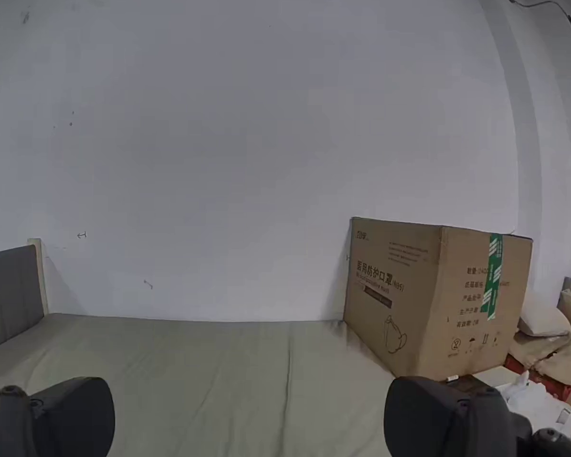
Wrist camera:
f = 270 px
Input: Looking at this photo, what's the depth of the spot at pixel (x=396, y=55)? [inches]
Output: 49.2 in.
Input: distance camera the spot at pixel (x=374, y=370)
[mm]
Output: 797 mm.
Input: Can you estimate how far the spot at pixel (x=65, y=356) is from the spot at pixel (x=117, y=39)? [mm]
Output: 1432 mm.
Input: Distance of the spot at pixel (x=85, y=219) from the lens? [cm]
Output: 100.0 cm.
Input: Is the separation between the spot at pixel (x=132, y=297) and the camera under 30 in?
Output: No.
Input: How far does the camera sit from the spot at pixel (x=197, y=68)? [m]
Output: 1.070 m.
